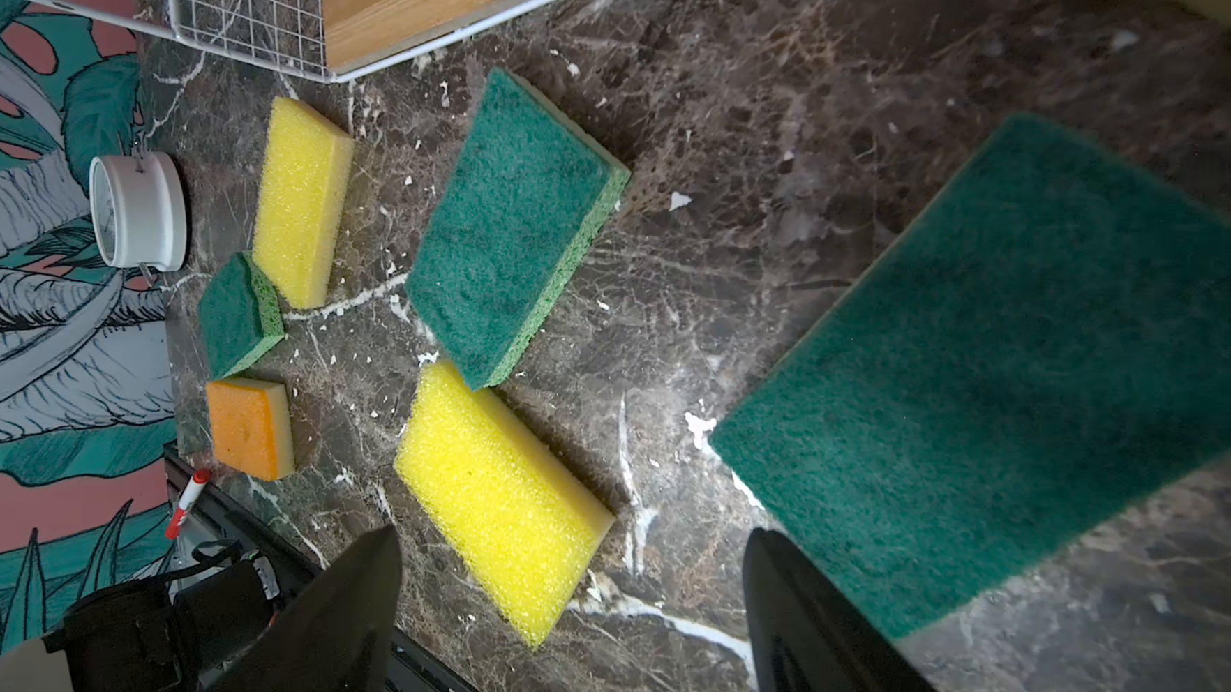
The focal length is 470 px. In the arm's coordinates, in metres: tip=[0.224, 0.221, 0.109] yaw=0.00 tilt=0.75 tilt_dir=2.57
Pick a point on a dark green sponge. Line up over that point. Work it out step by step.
Dark green sponge: at (991, 377)
Spot straight below the gripper: (707, 432)
Gap right in the image ≈ 0.070 m
Gap up in the image ≈ 0.029 m
Image right, in the arm's axes = (cos(yaw), sin(yaw)) = (cos(0.00), sin(0.00)) = (1.000, 0.000)
Image up, in the arm's axes = (-sin(yaw), cos(yaw)) = (0.000, 1.000)
Move = gap right × image right + gap up × image up = 0.070 × (1.000, 0.000) + 0.029 × (0.000, 1.000) = (0.070, 0.029) m
New position = tip + move = (0.224, 0.221) + (0.070, 0.029) = (0.294, 0.250) m
Distance to move = √(0.070² + 0.029²) = 0.076 m
Lined up before moving (within 0.02 m)? 0.076 ≥ 0.02, so no
